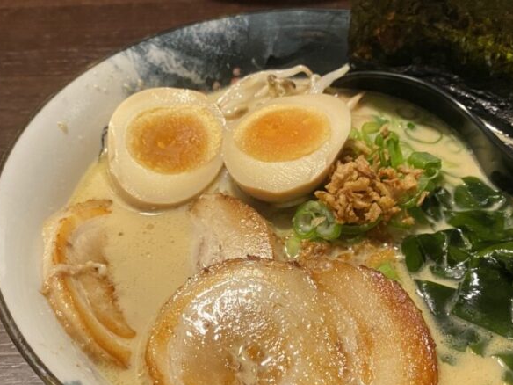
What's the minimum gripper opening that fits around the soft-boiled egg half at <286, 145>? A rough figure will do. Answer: 48 millimetres
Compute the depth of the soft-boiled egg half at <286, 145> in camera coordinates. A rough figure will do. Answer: 267 millimetres
